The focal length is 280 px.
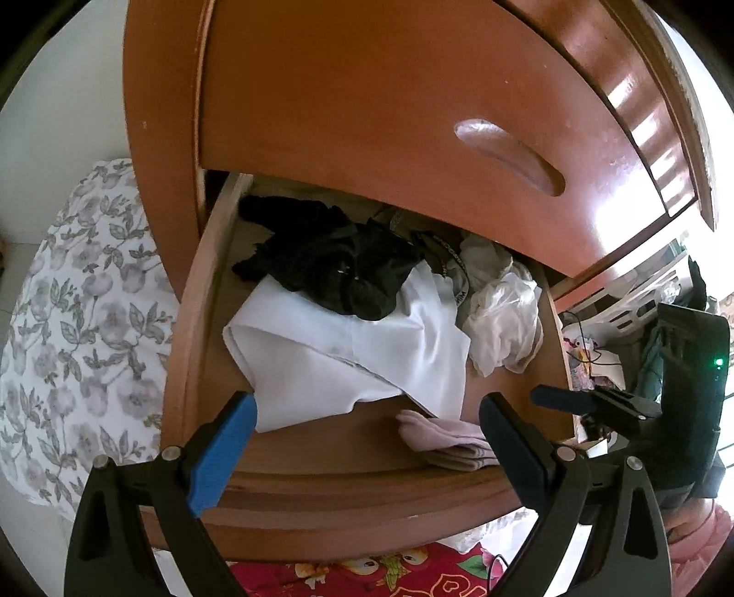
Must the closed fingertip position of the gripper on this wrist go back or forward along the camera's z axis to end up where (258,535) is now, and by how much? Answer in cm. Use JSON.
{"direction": "back", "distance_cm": 4.8}

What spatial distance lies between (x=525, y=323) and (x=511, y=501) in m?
0.20

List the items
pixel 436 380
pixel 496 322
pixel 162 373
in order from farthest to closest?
pixel 162 373, pixel 496 322, pixel 436 380

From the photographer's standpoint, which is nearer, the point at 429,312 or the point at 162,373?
the point at 429,312

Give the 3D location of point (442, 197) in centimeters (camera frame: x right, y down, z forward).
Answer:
(5.2, -7.9, 17.2)

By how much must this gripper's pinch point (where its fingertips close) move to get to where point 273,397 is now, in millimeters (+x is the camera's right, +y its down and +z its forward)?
(-56, 15, 31)

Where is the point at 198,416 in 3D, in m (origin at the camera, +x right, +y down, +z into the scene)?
(-0.113, 0.068, 0.157)

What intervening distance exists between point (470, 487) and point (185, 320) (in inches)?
7.59

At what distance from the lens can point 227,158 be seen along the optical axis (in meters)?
0.13

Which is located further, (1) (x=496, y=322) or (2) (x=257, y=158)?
(1) (x=496, y=322)

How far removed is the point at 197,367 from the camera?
15.5cm

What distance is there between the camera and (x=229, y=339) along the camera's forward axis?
0.561 feet

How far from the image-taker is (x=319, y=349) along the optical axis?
0.17 m

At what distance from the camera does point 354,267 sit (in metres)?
0.19

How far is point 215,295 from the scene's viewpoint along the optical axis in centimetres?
19.6

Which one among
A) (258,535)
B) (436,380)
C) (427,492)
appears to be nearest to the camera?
(258,535)

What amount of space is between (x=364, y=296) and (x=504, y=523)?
559 millimetres

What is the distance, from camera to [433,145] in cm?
13.6

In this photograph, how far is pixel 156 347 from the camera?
31.2cm

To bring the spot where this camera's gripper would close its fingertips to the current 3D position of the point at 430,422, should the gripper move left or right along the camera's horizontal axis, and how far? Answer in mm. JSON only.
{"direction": "right", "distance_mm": 41}

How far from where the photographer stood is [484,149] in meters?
0.14

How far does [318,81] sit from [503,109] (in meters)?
0.10

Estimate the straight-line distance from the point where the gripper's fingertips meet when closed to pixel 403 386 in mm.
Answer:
71

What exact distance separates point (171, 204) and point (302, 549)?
214 mm

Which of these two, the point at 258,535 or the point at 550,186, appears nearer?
the point at 258,535

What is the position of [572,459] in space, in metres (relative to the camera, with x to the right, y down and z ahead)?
(0.063, 0.044, 0.060)

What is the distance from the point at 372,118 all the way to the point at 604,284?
0.33 meters
